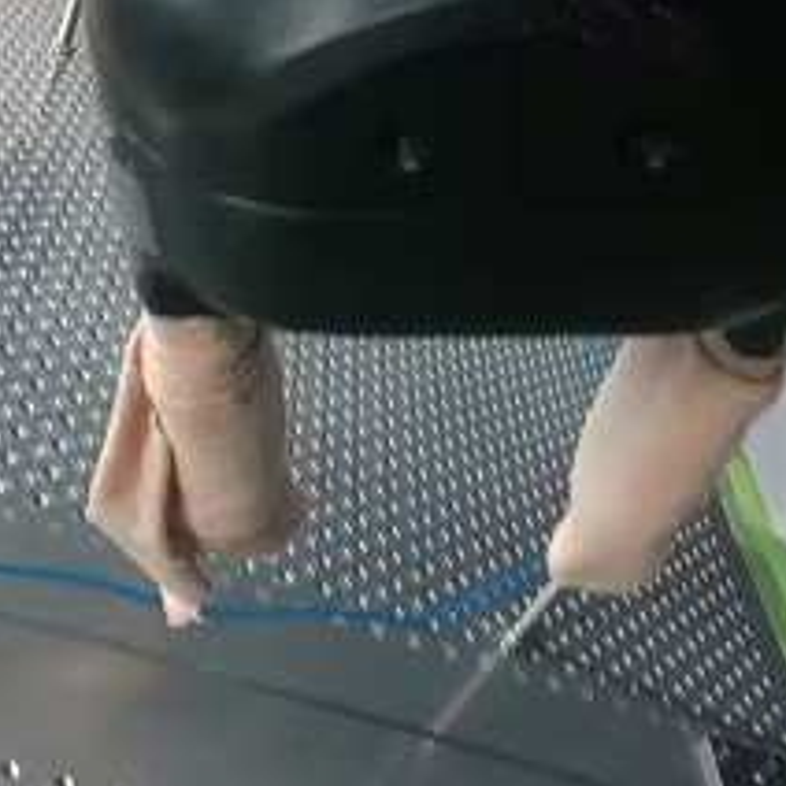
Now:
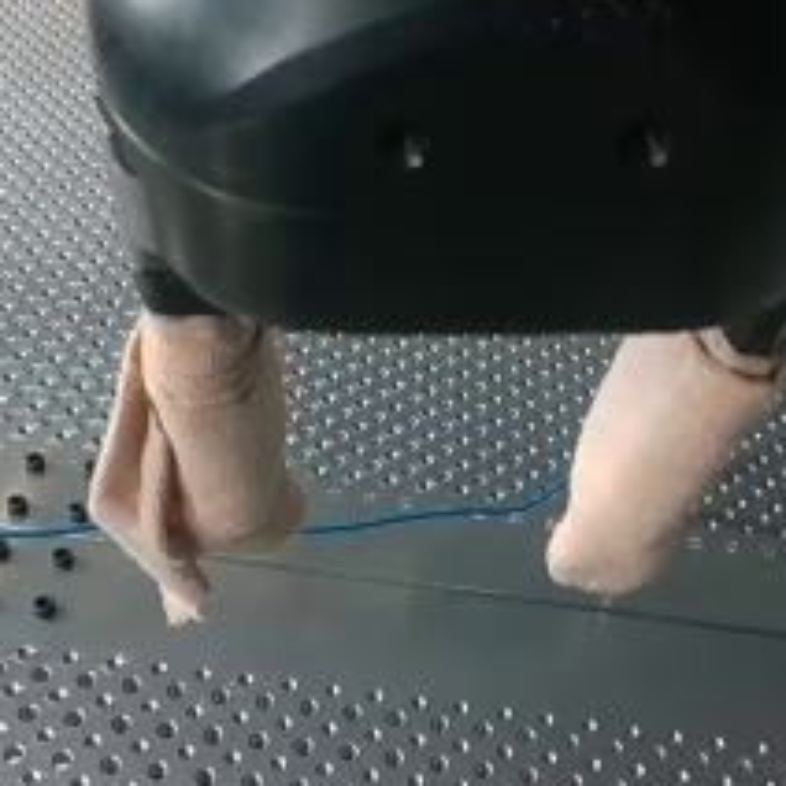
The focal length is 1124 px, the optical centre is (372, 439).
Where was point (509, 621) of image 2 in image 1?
[369, 747]
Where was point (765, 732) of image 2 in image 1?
out of view
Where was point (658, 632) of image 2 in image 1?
[519, 779]
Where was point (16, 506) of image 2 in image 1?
out of view
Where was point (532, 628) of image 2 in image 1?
[392, 758]
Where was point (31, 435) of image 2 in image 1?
out of view
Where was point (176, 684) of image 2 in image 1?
out of view
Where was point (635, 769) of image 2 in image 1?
out of view
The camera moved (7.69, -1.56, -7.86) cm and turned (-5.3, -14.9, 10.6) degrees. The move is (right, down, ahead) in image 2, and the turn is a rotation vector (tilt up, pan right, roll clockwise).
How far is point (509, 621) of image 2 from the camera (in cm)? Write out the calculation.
Match in image 1: (369, 747)
Lens distortion: small
Corrected for the turn = (369, 747) rotated by (5.3, 14.9, -10.6) degrees = (713, 615)
Shift in x = 713 - 509 = 204 px
Pixels from centre = 713 - 372 = 341 px
Depth = (focal length · move right - pixels from centre · move ahead) / shift = (1124 · 7.69 - 341 · (-7.86)) / 204 = (8643.56 - (-2680.26)) / 204 = 11323.82 / 204 = 55.5 cm
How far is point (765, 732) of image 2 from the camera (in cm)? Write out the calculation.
Match in image 1: out of view, so can't triangulate
Estimated depth ≈ 53.0 cm
